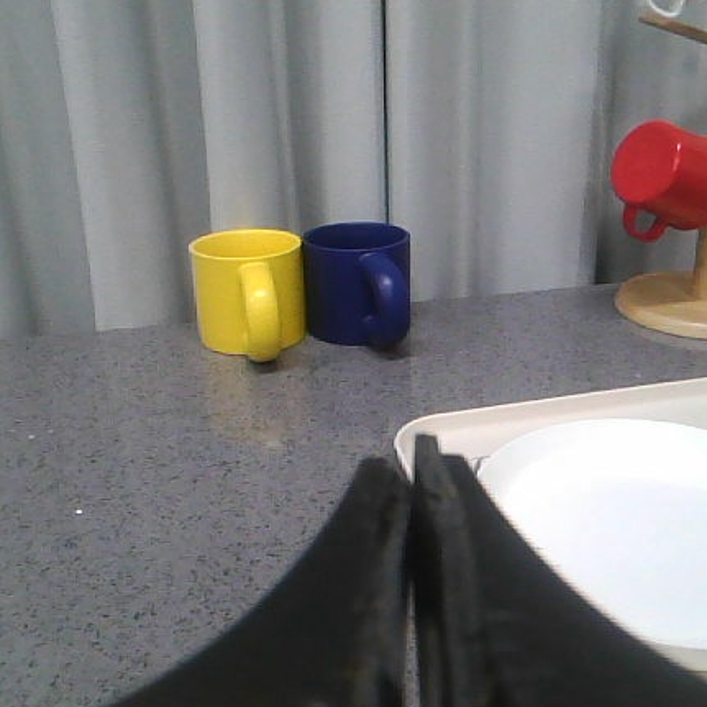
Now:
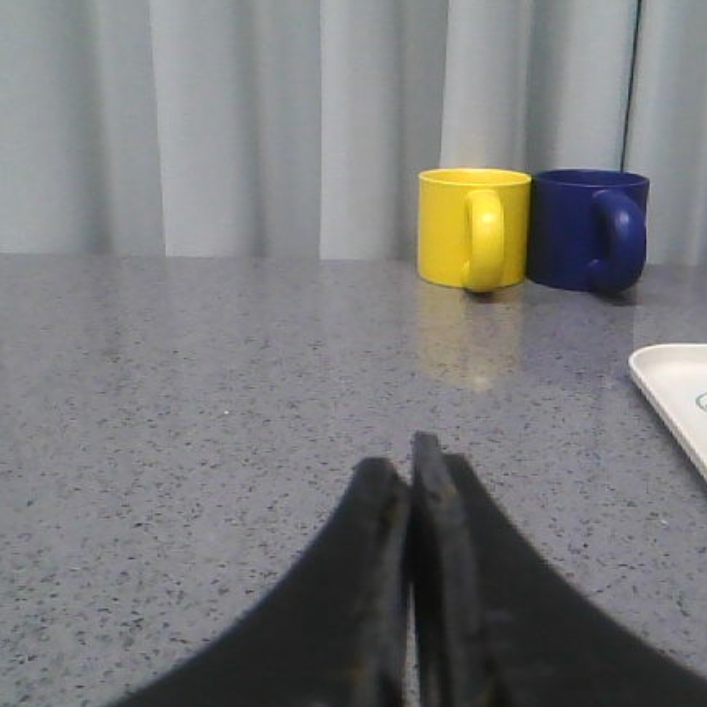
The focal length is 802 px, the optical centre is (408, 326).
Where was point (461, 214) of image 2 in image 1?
[235, 288]
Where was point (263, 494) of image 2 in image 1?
[43, 673]
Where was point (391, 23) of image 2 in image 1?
[140, 91]
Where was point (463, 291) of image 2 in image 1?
[245, 360]
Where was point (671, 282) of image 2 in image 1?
[440, 323]
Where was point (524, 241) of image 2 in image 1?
[300, 302]
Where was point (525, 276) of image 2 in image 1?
[306, 332]
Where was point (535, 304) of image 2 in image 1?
[316, 368]
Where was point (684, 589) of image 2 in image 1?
hidden
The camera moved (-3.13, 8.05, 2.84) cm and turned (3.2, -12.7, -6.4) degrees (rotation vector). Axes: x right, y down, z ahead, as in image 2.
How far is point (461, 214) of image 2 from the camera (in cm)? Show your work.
Same point in image 1: (235, 288)
Lens distortion: small
Without the rotation = (235, 288) rotated by (-3.2, 12.7, 6.4) degrees = (418, 324)
Shift in y = 324 − 214 = 110 px
Pixels from centre = 324 − 326 = -2 px
Depth = (focal length × move down − pixels from centre × move ahead) ÷ shift = (802 × 8.05 − (-2) × 2.84) ÷ 110 = (6456.1 − (-5.68)) ÷ 110 = 6461.78 ÷ 110 = 58.7 cm
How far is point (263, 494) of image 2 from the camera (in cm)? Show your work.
Same point in image 1: (43, 673)
Lens distortion: small
Without the rotation = (43, 673) rotated by (-3.2, 12.7, 6.4) degrees = (199, 667)
Shift in y = 667 − 494 = 173 px
Pixels from centre = 667 − 326 = 341 px
Depth = (focal length × move down − pixels from centre × move ahead) ÷ shift = (802 × 8.05 − 341 × 2.84) ÷ 173 = (6456.1 − 968.44) ÷ 173 = 5487.66 ÷ 173 = 31.7 cm
